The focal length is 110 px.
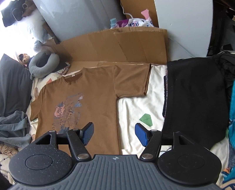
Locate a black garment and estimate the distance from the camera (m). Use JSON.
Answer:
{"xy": [195, 99], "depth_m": 0.283}

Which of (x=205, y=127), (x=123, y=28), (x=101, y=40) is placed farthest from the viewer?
(x=101, y=40)

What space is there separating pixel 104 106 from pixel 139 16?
651mm

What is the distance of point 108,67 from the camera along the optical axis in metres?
0.621

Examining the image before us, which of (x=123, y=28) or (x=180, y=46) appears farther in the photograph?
(x=123, y=28)

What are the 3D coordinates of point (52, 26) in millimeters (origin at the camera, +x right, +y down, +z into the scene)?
(-492, -565, 589)

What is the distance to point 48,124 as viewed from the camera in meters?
0.558

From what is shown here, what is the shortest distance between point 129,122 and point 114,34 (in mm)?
401

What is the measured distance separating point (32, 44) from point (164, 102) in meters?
1.070

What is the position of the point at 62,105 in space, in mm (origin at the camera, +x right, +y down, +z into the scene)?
(-320, 39, 594)

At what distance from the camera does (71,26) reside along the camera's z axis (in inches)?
22.18

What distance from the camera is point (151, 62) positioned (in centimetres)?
54.0

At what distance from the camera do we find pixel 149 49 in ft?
1.497

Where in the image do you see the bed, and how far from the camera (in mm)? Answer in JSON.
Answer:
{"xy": [132, 111], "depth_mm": 441}

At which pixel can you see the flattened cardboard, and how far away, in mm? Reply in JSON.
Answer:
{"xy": [117, 46], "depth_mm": 542}

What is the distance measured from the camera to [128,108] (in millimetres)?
456

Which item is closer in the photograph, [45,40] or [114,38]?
[114,38]

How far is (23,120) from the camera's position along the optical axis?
573 millimetres

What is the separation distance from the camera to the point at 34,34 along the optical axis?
0.571 meters

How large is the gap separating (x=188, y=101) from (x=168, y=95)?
6.9cm
